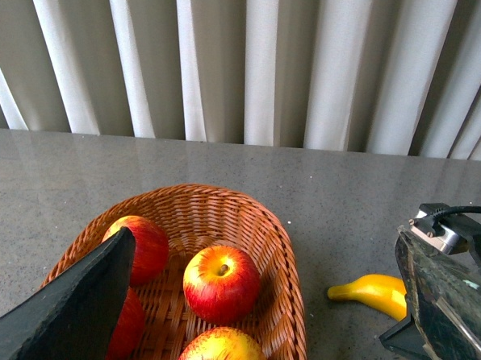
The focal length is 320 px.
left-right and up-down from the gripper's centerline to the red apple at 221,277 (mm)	left by 19, down by 158
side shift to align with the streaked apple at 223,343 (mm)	left by 16
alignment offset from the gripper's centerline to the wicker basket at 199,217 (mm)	left by 53, down by 202
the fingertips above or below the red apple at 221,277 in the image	above
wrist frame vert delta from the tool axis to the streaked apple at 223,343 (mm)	down by 151
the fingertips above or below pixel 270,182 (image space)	below
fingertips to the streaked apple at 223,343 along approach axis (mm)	59
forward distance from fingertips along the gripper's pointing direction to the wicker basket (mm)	269
